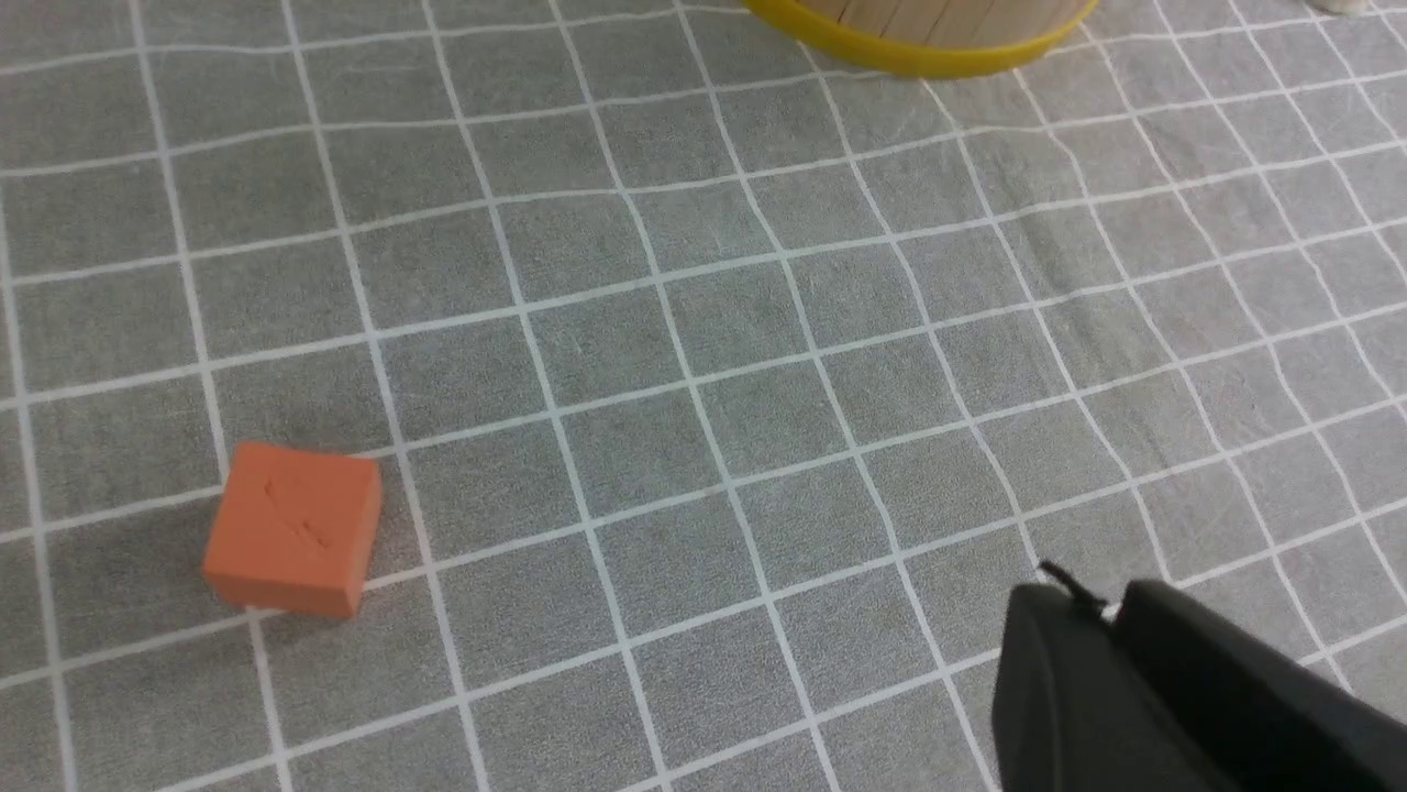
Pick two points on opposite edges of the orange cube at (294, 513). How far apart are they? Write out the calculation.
Physical size ≈ 4.3 cm
Edge pixels: (280, 608), (304, 453)
Apparent size = sqrt((304 - 280)^2 + (608 - 453)^2) = 157 px
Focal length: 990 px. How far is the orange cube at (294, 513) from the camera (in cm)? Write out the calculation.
Depth = focal length * physical size / apparent size = 990 * 4.3 / 157 = 27.1 cm
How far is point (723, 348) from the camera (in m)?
0.35
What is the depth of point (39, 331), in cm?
29.5
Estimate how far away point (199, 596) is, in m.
0.28
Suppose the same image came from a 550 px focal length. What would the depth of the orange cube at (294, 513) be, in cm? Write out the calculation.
Depth = focal length * physical size / apparent size = 550 * 4.3 / 157 = 15.1 cm
